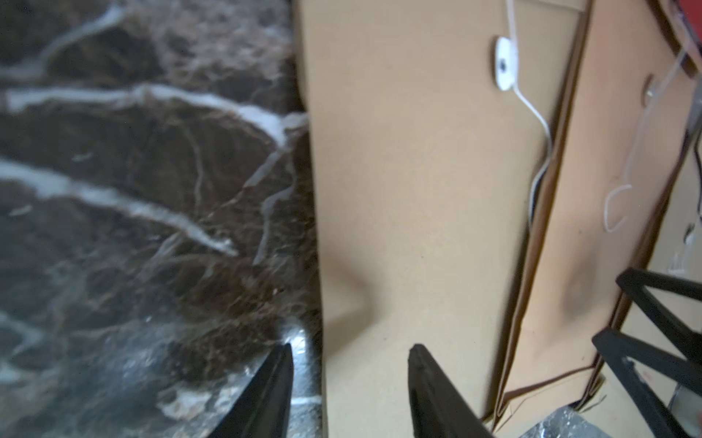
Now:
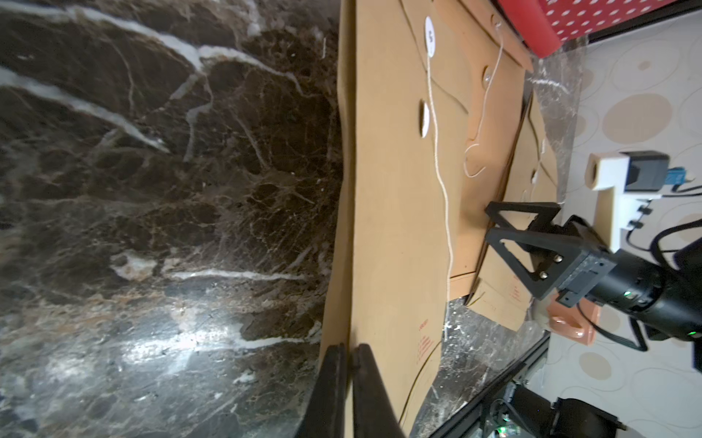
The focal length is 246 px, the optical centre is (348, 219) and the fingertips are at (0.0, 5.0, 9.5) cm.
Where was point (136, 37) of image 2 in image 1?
[210, 114]
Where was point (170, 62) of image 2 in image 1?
[247, 140]
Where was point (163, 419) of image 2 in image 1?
out of view
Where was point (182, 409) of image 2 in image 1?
out of view
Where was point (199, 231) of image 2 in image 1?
[264, 350]
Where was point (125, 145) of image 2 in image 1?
[186, 252]
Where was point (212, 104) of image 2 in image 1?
[294, 187]
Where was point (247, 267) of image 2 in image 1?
[317, 390]
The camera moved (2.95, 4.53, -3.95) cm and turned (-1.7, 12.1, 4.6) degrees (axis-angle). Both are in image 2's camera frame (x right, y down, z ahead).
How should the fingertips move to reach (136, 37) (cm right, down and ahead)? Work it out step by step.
Same point in image 1: (210, 114)
Lens distortion: small, but non-square pixels can throw off triangulation
Estimated depth ≈ 11.0 cm
Right of the camera ≈ -9.5 cm
Down from the camera ≈ -7.7 cm
Offset = (right, down, depth) - fingertips = (-9.5, -7.7, 11.0) - (0.0, 5.0, 9.5) = (-9.5, -12.7, 1.5) cm
Would the fingertips close on that exact spot? no
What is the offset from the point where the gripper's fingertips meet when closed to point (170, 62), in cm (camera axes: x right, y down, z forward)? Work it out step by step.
Same point in image 1: (247, 140)
Lens distortion: small, but non-square pixels can throw off triangulation
Estimated depth ≈ 11.8 cm
Right of the camera ≈ -8.6 cm
Down from the camera ≈ -7.1 cm
Offset = (right, down, depth) - fingertips = (-8.6, -7.1, 11.8) - (0.0, 5.0, 9.5) = (-8.6, -12.1, 2.3) cm
Would the fingertips close on that exact spot? no
